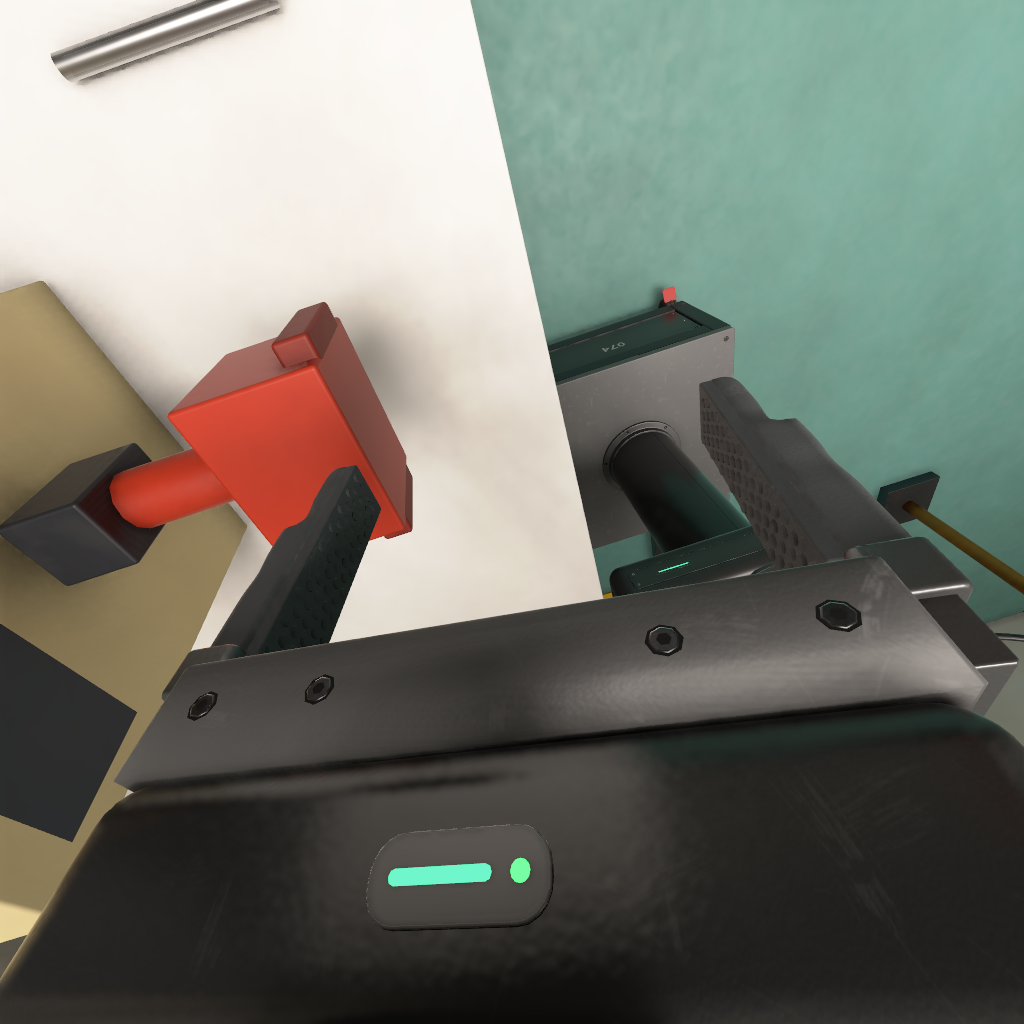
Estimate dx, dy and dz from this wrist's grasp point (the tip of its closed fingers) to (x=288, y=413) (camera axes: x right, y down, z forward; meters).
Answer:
(-0.096, -0.021, 0.040)

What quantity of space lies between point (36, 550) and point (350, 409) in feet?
0.537

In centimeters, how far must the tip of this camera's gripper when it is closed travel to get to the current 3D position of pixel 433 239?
25.1

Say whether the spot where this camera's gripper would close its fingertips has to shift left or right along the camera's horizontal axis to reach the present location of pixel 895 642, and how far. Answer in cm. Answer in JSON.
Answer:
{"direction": "right", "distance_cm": 3.9}

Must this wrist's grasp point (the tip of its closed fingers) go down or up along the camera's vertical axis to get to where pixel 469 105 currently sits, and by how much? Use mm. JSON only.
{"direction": "up", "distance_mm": 231}

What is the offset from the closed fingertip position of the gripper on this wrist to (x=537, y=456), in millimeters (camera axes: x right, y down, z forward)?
(20, -33, 294)

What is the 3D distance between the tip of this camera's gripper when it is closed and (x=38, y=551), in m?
0.239

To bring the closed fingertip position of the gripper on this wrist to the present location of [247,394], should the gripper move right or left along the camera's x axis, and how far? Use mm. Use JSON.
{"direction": "left", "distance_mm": 109}

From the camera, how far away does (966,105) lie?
1080 mm

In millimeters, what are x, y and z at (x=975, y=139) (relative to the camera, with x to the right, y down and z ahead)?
(1113, -894, 1125)

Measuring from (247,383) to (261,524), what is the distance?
0.223 feet

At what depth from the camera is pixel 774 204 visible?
113.6cm

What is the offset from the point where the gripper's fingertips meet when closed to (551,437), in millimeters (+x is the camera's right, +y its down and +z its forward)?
(33, -50, 284)

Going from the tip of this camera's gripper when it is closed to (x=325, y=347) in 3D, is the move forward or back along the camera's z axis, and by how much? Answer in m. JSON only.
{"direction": "forward", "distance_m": 0.051}

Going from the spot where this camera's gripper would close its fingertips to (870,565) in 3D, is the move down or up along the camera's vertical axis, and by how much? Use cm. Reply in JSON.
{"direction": "down", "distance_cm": 2.7}

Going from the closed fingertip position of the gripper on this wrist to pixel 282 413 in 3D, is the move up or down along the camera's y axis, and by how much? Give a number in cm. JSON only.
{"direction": "up", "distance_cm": 2.1}

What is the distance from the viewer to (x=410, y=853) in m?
0.048

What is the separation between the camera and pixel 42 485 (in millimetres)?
260

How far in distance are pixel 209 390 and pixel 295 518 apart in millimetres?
65

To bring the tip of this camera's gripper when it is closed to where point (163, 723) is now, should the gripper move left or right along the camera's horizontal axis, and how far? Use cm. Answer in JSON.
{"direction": "left", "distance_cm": 5.8}
